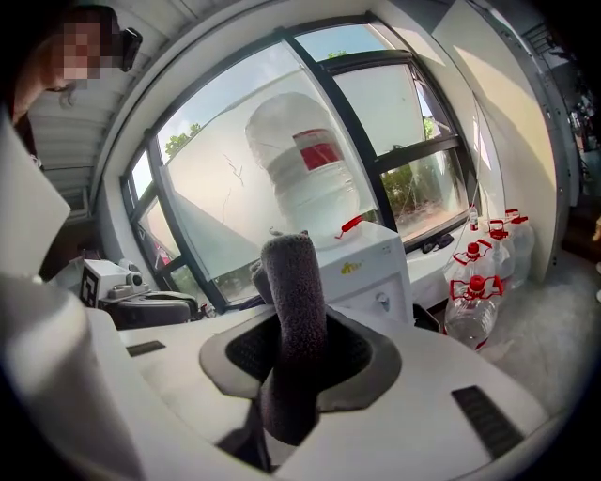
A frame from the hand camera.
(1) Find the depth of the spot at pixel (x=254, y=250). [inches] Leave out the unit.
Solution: 45
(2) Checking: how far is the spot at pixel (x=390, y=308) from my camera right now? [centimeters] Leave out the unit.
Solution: 40
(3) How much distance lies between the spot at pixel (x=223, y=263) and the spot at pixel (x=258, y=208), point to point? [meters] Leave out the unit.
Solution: 0.65
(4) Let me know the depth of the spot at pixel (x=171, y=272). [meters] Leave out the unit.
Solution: 1.37
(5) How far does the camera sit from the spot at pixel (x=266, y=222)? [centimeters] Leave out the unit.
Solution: 107
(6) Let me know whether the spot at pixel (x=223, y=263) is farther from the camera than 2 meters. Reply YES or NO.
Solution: NO
